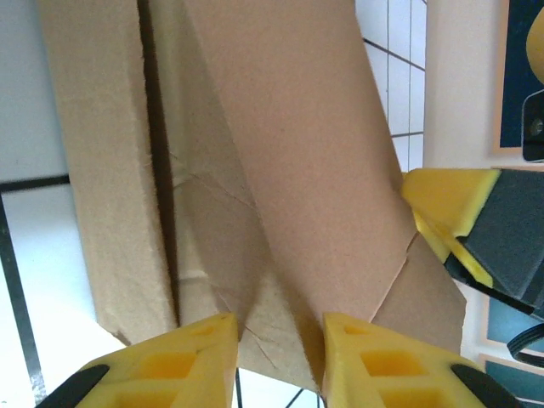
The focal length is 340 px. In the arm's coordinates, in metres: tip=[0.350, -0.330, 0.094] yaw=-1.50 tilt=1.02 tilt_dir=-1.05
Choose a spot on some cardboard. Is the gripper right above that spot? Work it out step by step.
Cardboard: at (295, 229)
Going straight down, the gripper lands at: (275, 328)
Gap right in the image: about 0.013 m
Gap up in the image: about 0.026 m
Image right, in the arm's axes = (cos(yaw), sin(yaw)) = (cos(-1.50), sin(-1.50)) = (0.071, -0.997)
Image up, in the arm's axes = (-sin(yaw), cos(yaw)) = (0.997, 0.071)
Move = gap right * image right + gap up * image up = 0.013 * (0.071, -0.997) + 0.026 * (0.997, 0.071) = (0.027, -0.011) m
New position = tip + move = (0.350, -0.330) + (0.027, -0.011) = (0.377, -0.341) m
Distance to move = sqrt(0.027^2 + (-0.011)^2) = 0.029 m
Lined up (within 0.02 m)? 0.029 >= 0.02, so no
